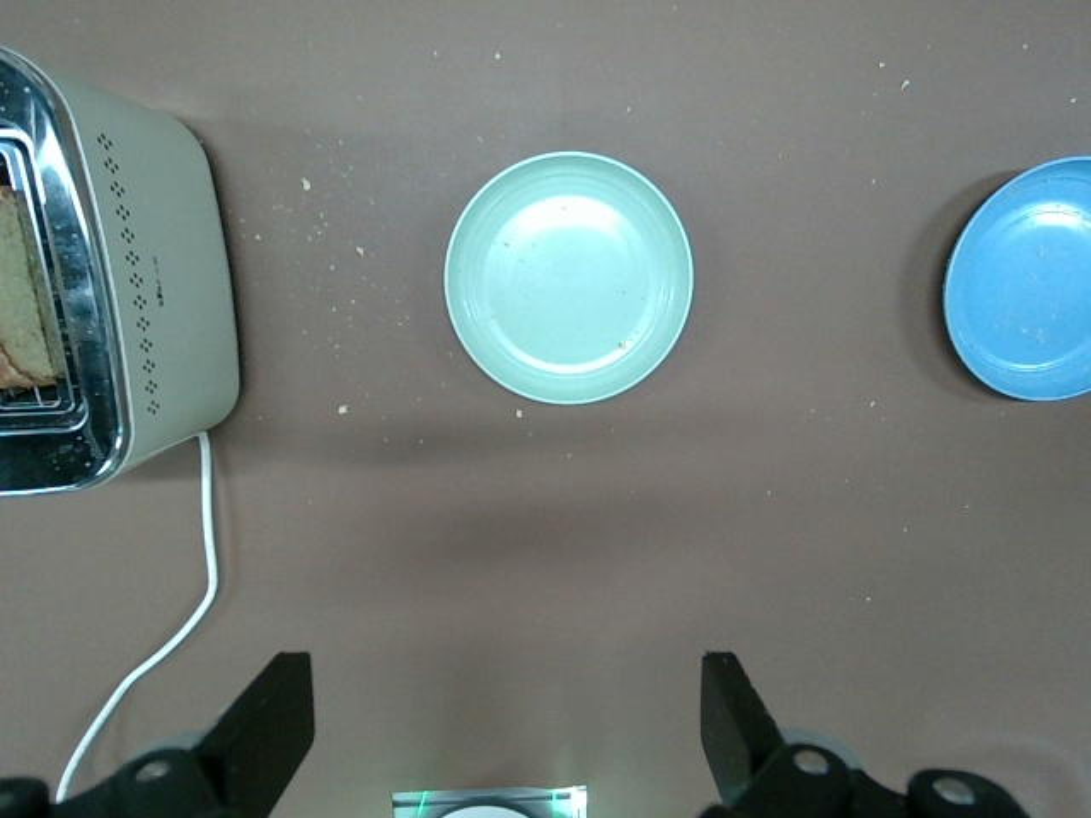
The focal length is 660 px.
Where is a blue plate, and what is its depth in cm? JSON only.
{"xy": [1016, 293], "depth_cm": 55.4}
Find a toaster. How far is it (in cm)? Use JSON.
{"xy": [108, 178], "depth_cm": 37.8}
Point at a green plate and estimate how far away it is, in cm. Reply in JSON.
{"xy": [570, 263], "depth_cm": 54.2}
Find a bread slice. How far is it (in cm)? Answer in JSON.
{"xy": [28, 365], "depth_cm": 36.0}
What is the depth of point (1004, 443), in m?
0.597
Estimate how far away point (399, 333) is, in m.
0.556
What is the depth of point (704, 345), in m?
0.568
